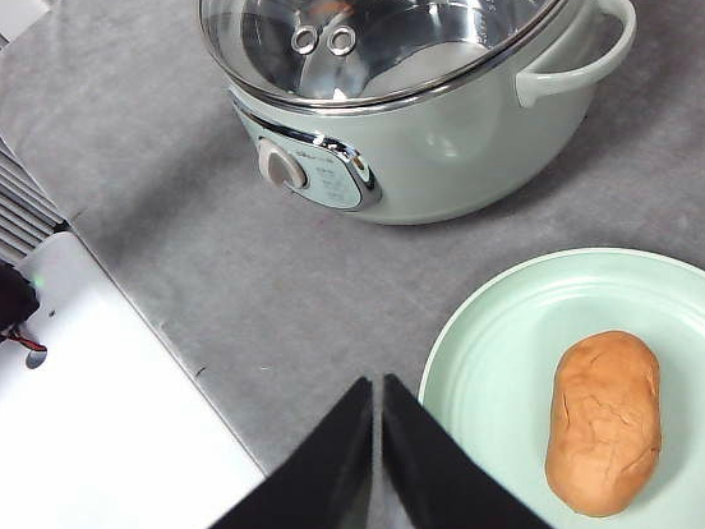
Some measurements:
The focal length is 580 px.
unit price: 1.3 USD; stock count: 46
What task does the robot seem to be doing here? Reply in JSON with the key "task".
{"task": "handling food near a cooking pot"}

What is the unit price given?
The unit price is 1.3 USD.

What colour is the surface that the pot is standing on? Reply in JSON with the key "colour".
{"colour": "grey"}

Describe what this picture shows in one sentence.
A dark gripper reaches over a grey surface with a pale green electric pot with a glass lid and a light green plate holding a brown, oblong food-like item.

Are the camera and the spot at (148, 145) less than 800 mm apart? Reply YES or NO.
YES.

